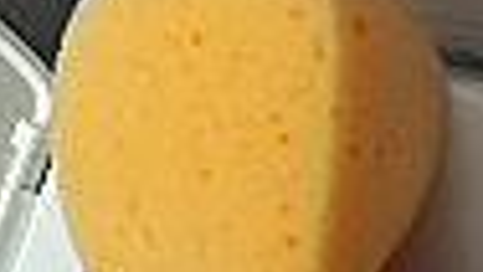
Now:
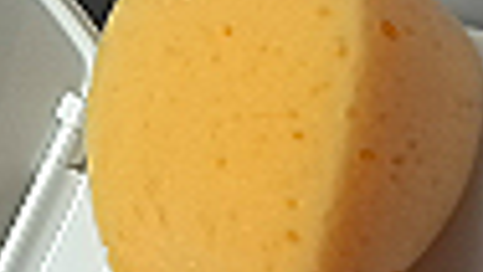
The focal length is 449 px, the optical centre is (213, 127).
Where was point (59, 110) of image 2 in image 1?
[12, 137]
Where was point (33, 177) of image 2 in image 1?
out of view
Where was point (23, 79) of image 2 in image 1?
out of view
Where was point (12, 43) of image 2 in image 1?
out of view
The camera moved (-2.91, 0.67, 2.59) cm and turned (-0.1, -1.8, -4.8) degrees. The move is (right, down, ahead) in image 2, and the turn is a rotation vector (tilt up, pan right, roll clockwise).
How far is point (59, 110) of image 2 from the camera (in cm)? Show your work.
In image 1: (12, 137)
Lens distortion: small
Without the rotation = (12, 137) rotated by (0.1, 1.8, 4.8) degrees = (29, 120)
Shift in x = 29 - 59 = -30 px
Pixels from centre = 29 - 213 = -184 px
Depth = (focal length · move right - pixels from centre · move ahead) / shift = (449 · (-2.91) - (-184) · 2.59) / (-30) = (-1306.59 - (-476.56)) / (-30) = -830.03 / (-30) = 27.7 cm
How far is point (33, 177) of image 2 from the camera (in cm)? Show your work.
In image 1: out of view, so can't triangulate
Depth by eye ≈ 28.1 cm
